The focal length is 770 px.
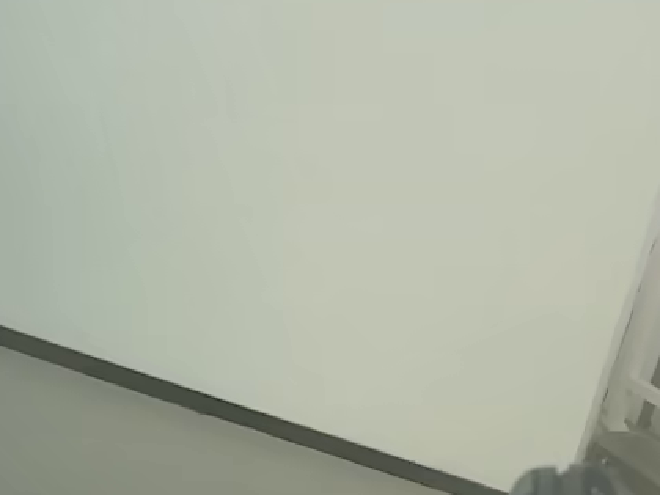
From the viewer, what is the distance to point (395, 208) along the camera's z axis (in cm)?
145.5

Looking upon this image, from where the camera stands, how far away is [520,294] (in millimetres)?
1409

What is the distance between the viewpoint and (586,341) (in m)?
1.384

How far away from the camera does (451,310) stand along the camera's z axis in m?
1.455

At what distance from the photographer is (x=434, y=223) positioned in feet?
4.732

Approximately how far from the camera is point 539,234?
1384 millimetres

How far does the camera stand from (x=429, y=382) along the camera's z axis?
1.408 m
